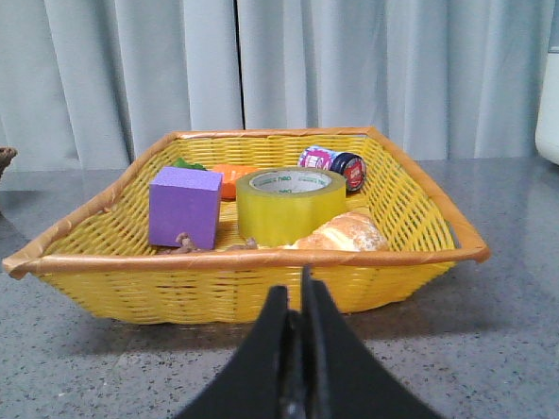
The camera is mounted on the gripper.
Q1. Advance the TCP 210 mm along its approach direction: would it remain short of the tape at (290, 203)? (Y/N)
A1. Y.

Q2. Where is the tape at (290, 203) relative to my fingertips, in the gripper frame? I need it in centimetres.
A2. The fingertips will meet the tape at (290, 203) after a gripper-frame move of 0.5 cm to the left, 8.3 cm down and 28.4 cm forward.

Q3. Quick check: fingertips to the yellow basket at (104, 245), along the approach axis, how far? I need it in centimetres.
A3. Roughly 23.2 cm.

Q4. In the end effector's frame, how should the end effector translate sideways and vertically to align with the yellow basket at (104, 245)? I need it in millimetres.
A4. Shift 151 mm to the left and 99 mm down.

